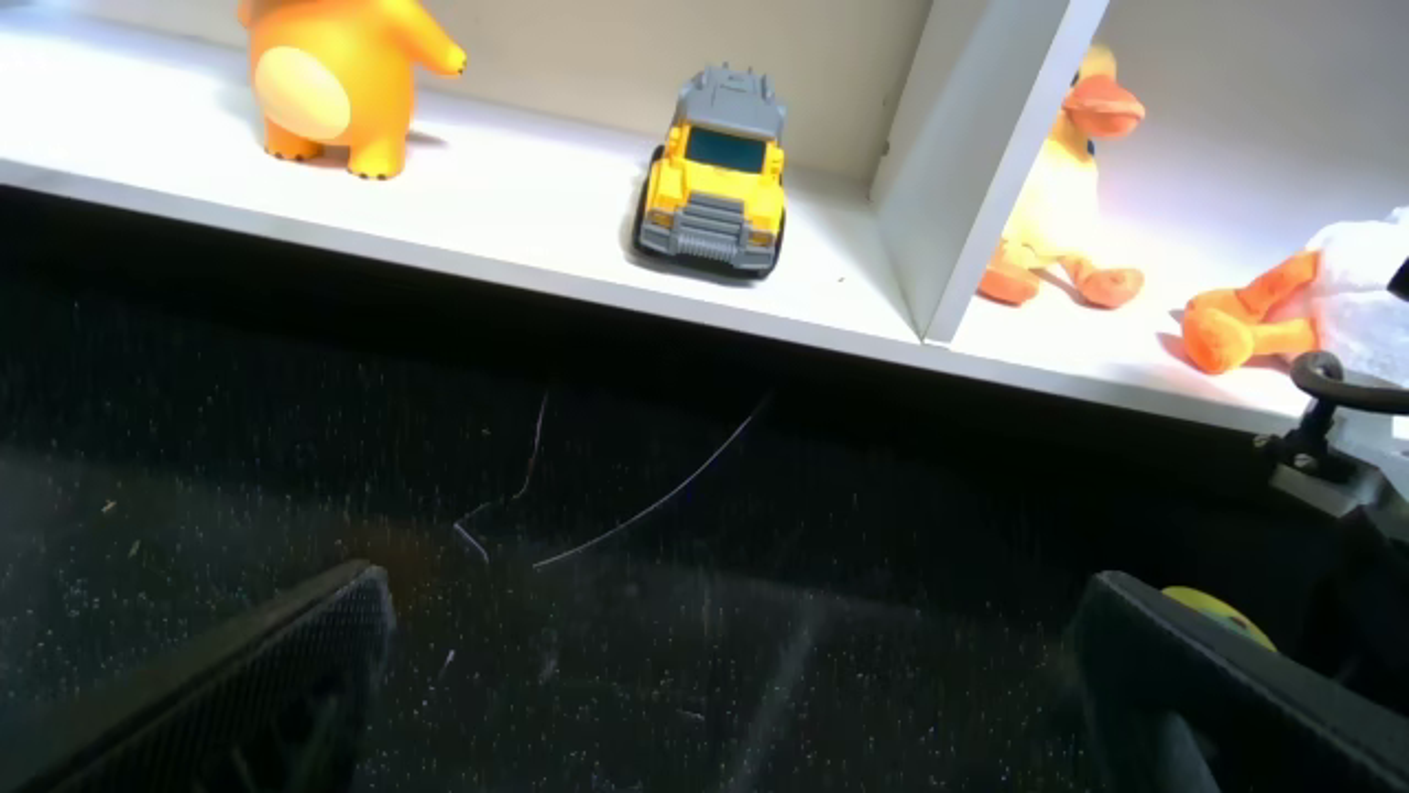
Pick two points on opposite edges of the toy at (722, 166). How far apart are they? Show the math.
Actual span ≈ 8.1 cm
Edges: (702, 259), (742, 74)
Span in pixels = √((742 − 702)² + (259 − 74)²) = 189 px
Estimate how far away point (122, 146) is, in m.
0.307
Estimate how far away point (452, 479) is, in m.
0.319
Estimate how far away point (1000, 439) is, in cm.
43.2
